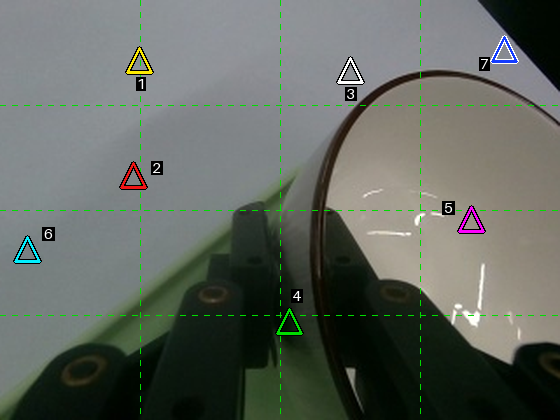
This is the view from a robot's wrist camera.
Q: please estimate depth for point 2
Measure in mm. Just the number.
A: 123
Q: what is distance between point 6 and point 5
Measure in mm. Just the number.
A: 138
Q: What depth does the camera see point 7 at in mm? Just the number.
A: 279
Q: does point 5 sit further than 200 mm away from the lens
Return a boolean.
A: false
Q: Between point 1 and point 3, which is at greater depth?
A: point 3
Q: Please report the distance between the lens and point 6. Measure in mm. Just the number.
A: 102
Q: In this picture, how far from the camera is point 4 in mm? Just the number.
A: 79
